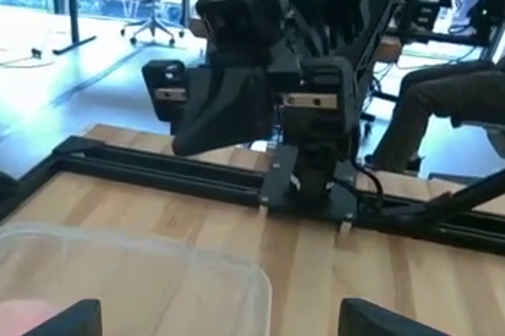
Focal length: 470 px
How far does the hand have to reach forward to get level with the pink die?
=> Approx. 102 mm.
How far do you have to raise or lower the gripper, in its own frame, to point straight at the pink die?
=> 60 mm down.
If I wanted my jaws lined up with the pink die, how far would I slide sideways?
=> That's 99 mm left.
